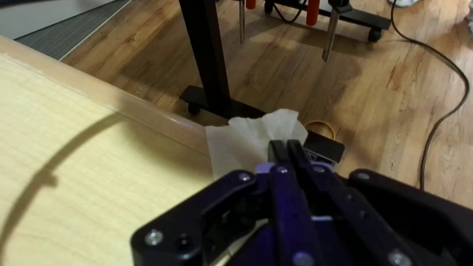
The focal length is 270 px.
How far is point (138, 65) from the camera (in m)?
1.338
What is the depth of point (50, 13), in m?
1.483
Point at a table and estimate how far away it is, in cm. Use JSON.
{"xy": [73, 166], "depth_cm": 19.2}
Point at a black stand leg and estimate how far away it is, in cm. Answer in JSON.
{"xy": [206, 52], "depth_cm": 79.3}
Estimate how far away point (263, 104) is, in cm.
116.2
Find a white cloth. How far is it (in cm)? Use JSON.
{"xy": [237, 148], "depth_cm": 17.9}
